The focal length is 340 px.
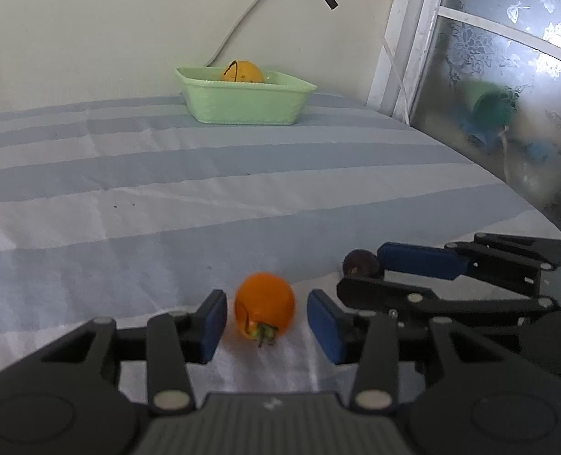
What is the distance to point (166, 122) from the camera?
37.1 centimetres

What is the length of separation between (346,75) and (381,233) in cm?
52.7

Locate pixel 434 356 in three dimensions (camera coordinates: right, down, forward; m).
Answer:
(0.040, 0.034, 0.079)

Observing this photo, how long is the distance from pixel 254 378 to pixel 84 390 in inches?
3.91

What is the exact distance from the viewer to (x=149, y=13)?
41.4 centimetres

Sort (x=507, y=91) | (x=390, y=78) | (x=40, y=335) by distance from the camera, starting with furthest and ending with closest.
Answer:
(x=390, y=78), (x=507, y=91), (x=40, y=335)

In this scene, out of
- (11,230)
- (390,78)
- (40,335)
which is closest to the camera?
(40,335)

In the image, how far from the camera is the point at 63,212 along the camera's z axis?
0.675 feet

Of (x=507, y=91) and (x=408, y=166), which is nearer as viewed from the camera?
(x=408, y=166)

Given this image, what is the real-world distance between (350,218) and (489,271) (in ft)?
0.40

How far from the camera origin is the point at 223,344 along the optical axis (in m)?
0.16

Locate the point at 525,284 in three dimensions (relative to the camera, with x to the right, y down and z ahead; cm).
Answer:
(13.4, 3.2, 15.0)

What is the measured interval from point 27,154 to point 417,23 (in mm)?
748

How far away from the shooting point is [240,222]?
0.23 m

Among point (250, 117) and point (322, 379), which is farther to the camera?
point (250, 117)

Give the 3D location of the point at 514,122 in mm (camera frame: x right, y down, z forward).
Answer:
(438, -191, 507)

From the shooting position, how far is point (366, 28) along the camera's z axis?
24.25 inches

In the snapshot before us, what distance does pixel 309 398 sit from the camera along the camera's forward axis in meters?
0.06

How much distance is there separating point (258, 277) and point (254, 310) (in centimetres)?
1.8

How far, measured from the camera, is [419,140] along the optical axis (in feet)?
1.60

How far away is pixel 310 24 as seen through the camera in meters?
0.56

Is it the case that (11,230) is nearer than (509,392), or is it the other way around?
(509,392)

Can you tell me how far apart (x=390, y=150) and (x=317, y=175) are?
15.4 centimetres
